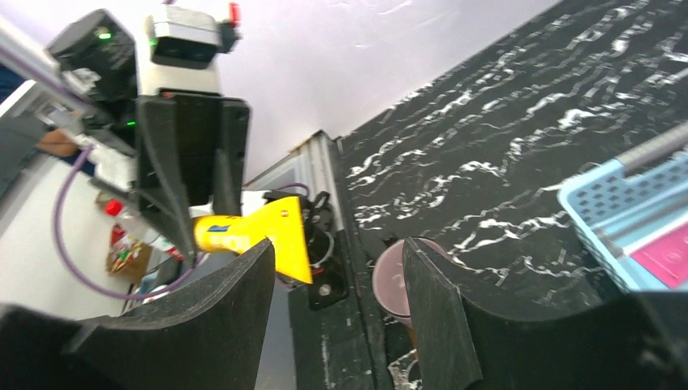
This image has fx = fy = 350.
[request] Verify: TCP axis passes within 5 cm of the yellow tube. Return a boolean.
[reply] False
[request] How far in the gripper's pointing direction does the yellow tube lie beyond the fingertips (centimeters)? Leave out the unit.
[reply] 3.9
